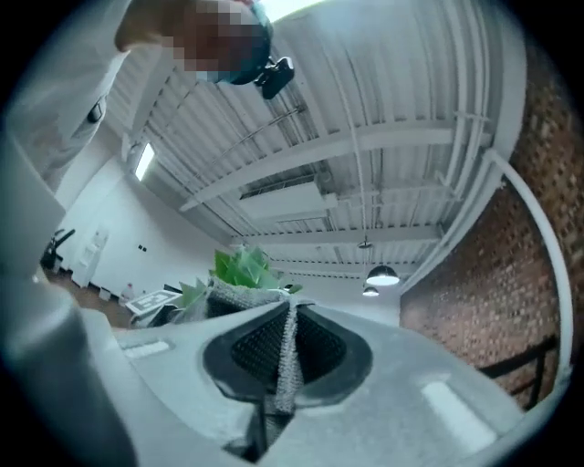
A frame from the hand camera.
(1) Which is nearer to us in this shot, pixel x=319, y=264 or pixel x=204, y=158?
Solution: Pixel x=204, y=158 is nearer.
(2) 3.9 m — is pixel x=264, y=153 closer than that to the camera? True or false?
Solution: True
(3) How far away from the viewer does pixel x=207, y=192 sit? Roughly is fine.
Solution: It's roughly 2.3 m from the lens.
